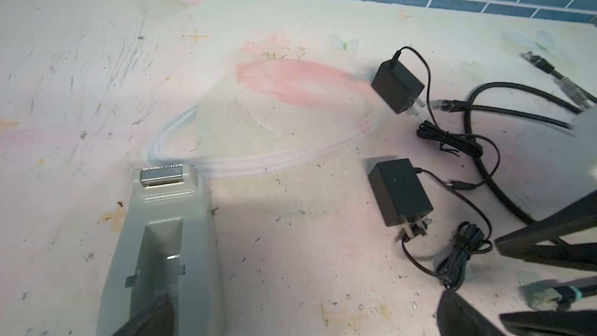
Along the tool axis, the plug near (x=399, y=87) sits beyond the tool tip by 9.2 inches.
Moving straight along its axis, the tool tip reaches the level of the grey holder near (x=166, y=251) after 2.7 inches.
In the gripper's camera frame, the direction toward the plug near (x=399, y=87) is up.
I need to move sideways to line up with the grey holder, and the move is 3.4 inches to the left.
